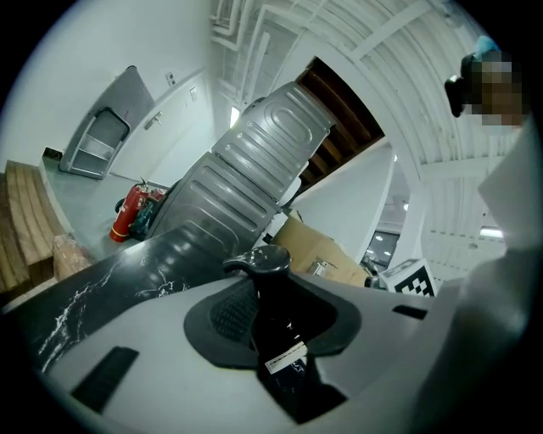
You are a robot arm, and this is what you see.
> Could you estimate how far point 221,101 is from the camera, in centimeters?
It's roughly 210.5 cm from the lens.
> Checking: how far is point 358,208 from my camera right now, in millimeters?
1192 mm from the camera.
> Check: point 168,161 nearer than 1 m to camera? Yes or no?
no
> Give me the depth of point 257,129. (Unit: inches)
Looks like 25.7 in.
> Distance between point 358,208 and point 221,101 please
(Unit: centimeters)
Straight line: 318.9 cm.
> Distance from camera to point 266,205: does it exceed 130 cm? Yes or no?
no
